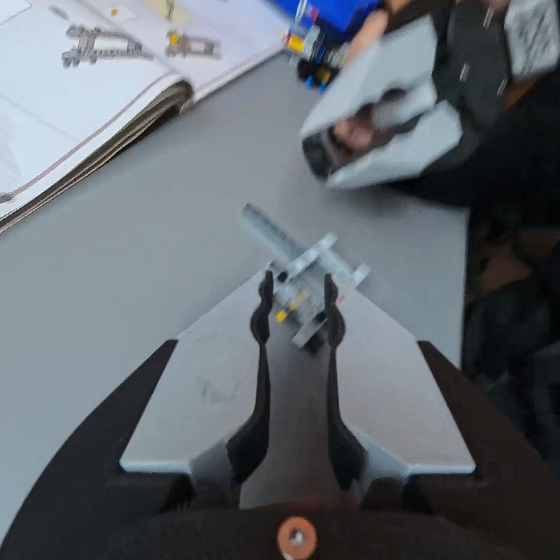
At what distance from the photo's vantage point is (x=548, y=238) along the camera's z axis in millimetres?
457

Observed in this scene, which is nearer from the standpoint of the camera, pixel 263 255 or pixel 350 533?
pixel 350 533

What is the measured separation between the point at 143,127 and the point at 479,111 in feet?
0.69

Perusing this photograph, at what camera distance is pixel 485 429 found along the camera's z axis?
65mm

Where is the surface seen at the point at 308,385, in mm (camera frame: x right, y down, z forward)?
(17, 61, 184)

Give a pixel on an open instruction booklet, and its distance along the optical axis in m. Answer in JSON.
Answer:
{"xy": [32, 59], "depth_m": 0.203}

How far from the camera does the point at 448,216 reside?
367 mm

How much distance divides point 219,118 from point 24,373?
0.23 meters

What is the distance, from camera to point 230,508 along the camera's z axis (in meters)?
0.06

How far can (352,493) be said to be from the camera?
6.29 inches

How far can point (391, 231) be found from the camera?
0.30 meters

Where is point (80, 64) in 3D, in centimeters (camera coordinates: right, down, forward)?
(-11.3, -12.2, 21.1)

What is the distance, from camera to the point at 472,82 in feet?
0.66

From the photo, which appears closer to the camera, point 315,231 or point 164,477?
point 164,477

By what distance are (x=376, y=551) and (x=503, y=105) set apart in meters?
0.27

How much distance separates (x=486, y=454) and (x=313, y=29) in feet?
1.38

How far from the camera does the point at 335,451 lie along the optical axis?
0.241 feet

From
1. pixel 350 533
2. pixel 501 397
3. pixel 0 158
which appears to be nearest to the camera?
pixel 350 533
